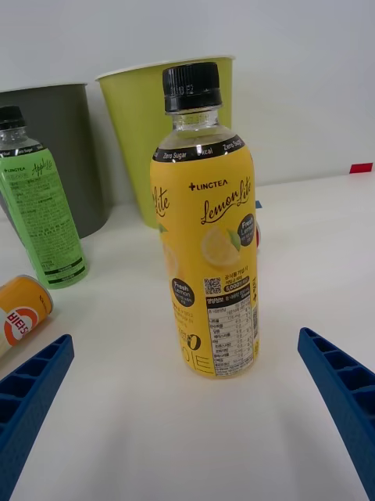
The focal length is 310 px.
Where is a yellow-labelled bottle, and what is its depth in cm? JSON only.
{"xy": [202, 185], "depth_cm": 16.0}
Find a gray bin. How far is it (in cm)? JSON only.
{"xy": [62, 120], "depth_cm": 43.2}
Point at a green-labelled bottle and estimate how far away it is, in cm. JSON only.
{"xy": [31, 186], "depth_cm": 32.1}
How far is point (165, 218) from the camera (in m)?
0.180
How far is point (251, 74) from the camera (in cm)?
53.5
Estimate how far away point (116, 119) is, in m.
0.443
